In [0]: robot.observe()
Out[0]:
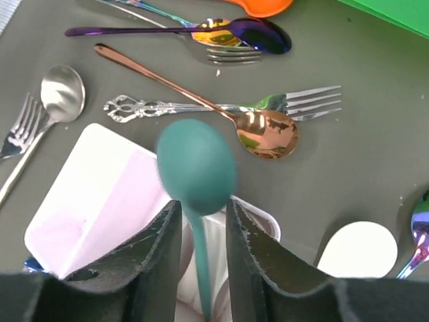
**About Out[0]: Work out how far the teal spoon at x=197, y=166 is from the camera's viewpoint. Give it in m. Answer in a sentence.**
The teal spoon at x=197, y=166 is at a depth of 0.146 m.

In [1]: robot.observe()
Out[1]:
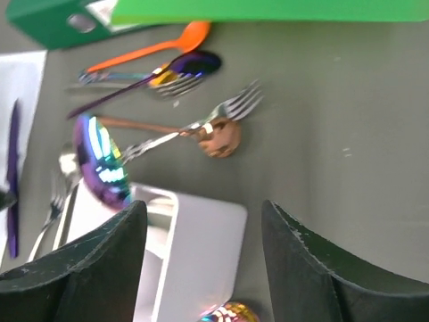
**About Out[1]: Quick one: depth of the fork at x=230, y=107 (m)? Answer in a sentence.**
The camera sees the fork at x=230, y=107 at a depth of 0.348 m.

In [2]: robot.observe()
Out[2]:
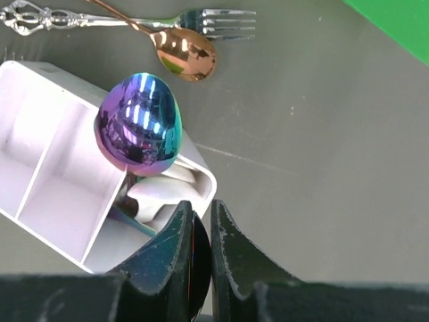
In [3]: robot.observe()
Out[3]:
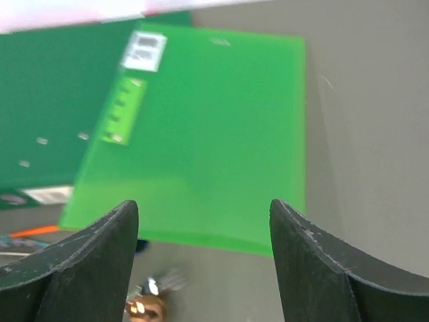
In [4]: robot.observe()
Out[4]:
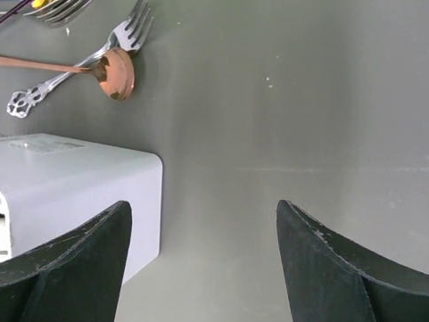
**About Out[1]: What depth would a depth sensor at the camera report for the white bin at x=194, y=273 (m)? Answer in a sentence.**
The distance from the camera to the white bin at x=194, y=273 comes out to 0.238 m.

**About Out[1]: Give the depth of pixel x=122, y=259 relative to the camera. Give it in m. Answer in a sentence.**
By my estimate, pixel x=122, y=259 is 0.105 m from the camera.

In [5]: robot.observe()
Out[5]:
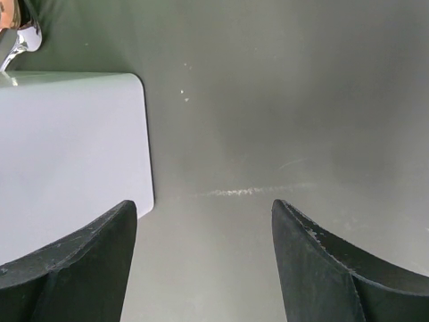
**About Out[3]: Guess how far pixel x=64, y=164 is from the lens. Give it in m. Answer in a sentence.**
The depth of pixel x=64, y=164 is 0.405 m.

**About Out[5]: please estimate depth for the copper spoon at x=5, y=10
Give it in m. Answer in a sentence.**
From where the picture was taken, the copper spoon at x=5, y=10 is about 0.238 m away.

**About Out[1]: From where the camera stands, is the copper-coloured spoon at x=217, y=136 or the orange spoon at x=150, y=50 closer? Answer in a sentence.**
In the comparison between the copper-coloured spoon at x=217, y=136 and the orange spoon at x=150, y=50, the closer to the camera is the copper-coloured spoon.

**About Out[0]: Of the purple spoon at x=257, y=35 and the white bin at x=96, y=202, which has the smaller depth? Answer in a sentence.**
Of the purple spoon at x=257, y=35 and the white bin at x=96, y=202, the shallower in depth is the white bin.

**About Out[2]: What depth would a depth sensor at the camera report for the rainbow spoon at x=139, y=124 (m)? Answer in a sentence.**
The rainbow spoon at x=139, y=124 sits 0.161 m from the camera.

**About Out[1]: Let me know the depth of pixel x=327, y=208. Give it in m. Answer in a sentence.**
The z-distance from the camera to pixel x=327, y=208 is 0.300 m.

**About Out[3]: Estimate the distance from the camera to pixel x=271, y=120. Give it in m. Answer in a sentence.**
Pixel x=271, y=120 is at a depth of 0.415 m.

